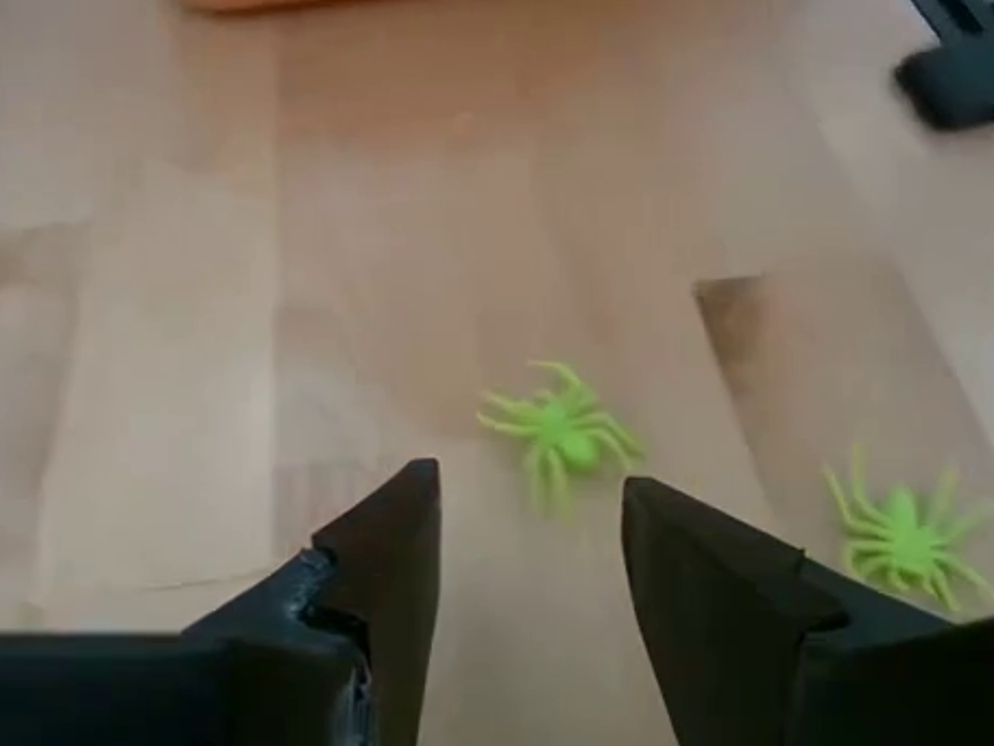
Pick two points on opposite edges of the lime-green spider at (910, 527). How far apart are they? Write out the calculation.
True size ≈ 2.6 cm
Edges: (847, 540), (988, 512)
Size in pixels = sqrt((988 - 847)^2 + (540 - 512)^2) = 144 px
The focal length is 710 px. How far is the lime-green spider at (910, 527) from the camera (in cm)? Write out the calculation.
Depth = focal length * true size / size in pixels = 710 * 2.6 / 144 = 12.8 cm
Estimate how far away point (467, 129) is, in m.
0.182
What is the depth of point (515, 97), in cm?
18.7
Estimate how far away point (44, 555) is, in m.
0.132
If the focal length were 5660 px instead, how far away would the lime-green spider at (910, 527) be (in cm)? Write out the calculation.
Depth = focal length * true size / size in pixels = 5660 * 2.6 / 144 = 102.2 cm
